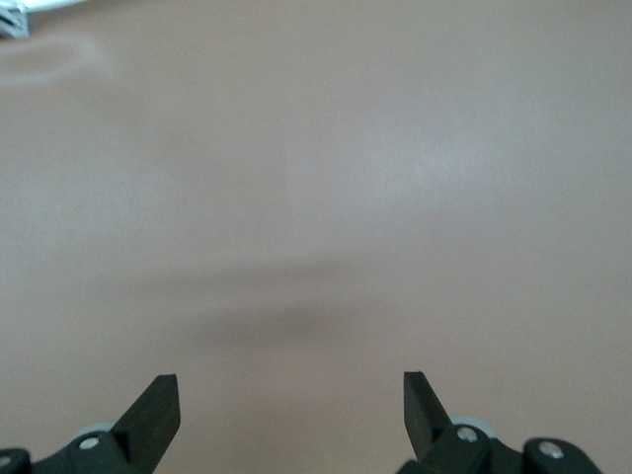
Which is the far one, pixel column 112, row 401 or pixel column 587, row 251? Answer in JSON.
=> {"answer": "pixel column 112, row 401"}
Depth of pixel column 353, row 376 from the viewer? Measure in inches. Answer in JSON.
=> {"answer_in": 24.1}
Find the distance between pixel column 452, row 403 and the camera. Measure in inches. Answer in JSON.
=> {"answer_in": 23.4}
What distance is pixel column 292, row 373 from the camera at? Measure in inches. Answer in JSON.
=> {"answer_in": 24.5}
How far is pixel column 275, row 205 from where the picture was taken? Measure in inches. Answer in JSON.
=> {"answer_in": 23.9}
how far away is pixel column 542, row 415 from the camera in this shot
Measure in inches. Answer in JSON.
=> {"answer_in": 22.8}
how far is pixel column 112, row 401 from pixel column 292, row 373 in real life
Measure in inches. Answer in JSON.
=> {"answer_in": 12.9}
